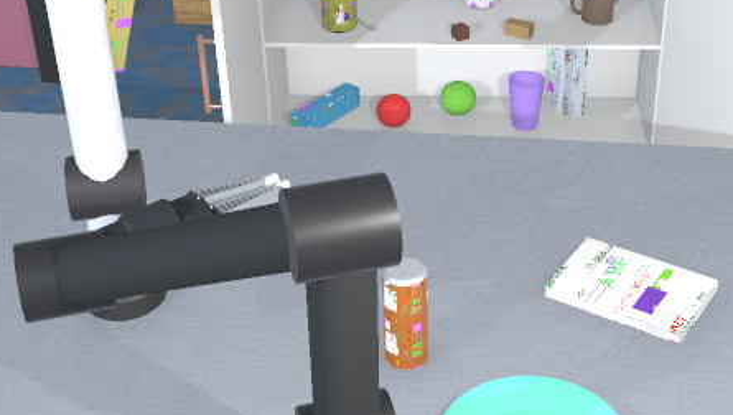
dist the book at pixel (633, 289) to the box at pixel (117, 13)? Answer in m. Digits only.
0.8
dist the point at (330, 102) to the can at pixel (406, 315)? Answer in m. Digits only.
1.3
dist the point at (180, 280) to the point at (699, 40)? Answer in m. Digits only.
1.4
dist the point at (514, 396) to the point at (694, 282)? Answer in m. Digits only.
0.3
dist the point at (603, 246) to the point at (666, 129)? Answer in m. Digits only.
0.9
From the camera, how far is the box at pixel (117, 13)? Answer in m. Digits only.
1.8
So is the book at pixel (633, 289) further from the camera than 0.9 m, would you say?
yes
